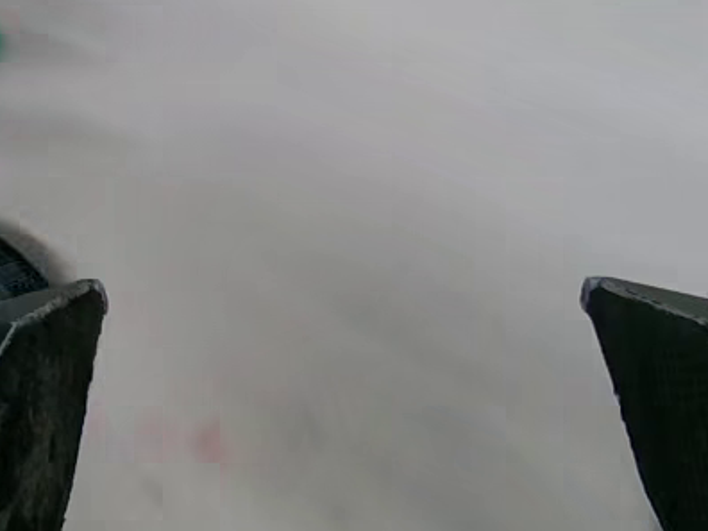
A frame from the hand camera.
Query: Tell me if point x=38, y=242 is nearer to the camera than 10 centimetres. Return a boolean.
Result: False
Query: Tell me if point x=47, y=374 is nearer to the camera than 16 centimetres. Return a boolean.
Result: True
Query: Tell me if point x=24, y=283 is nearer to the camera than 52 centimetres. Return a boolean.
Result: True
